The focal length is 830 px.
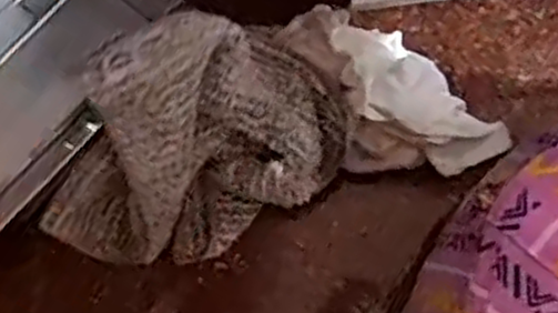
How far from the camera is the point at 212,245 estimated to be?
1.825 ft

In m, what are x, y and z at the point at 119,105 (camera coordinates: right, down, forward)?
(-0.093, -0.030, 0.491)

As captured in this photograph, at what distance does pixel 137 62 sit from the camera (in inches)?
18.61

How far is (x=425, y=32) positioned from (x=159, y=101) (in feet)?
0.671

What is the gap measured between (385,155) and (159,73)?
157mm

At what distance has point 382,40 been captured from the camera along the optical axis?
21.73 inches

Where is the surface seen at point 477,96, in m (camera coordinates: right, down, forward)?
(0.141, -0.043, 0.575)

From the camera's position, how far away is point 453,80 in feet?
1.891

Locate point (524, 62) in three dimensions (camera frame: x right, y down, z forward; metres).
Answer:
(0.174, -0.066, 0.571)

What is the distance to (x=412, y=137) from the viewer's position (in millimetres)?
518

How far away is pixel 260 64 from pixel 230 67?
0.029 m

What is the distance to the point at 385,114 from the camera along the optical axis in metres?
0.505

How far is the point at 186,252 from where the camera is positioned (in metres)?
0.555

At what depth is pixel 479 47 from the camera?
577 millimetres

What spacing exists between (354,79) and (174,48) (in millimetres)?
111

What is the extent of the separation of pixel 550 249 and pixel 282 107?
21.7 centimetres

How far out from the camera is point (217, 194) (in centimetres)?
55.3

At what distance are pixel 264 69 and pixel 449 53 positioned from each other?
0.474 feet
